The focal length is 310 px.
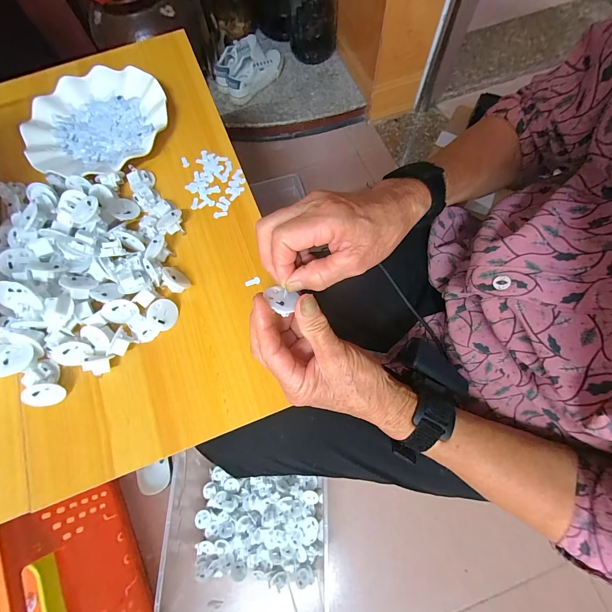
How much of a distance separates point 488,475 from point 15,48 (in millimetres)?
1390

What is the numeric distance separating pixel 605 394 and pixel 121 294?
428 mm

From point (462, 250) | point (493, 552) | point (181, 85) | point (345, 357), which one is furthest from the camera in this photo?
point (493, 552)

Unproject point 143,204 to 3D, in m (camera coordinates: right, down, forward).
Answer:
(-0.197, -0.124, 0.372)

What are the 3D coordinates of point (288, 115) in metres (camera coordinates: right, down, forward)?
(-0.058, -0.637, 1.020)

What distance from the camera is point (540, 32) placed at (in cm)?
108.5

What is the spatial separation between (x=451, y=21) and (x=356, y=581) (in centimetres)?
143.5

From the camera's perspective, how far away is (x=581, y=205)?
0.247 m

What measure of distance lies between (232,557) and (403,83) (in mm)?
1357

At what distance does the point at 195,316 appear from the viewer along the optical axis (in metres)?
0.334

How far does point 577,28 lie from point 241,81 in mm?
1202

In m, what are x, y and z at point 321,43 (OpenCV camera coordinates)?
(0.053, -0.899, 1.047)

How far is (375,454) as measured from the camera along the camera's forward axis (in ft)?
1.079

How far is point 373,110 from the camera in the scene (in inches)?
40.05

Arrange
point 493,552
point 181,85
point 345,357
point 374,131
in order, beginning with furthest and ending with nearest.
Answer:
1. point 374,131
2. point 493,552
3. point 181,85
4. point 345,357

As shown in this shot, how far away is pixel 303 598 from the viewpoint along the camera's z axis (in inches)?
23.39

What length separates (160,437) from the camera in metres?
0.292

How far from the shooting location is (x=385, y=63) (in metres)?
0.887

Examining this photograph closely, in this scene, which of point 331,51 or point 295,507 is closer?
point 295,507

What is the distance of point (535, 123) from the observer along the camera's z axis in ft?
0.983

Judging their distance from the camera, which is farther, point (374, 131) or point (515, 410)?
point (374, 131)

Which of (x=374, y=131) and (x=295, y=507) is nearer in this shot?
(x=295, y=507)

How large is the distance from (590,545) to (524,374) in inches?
5.16
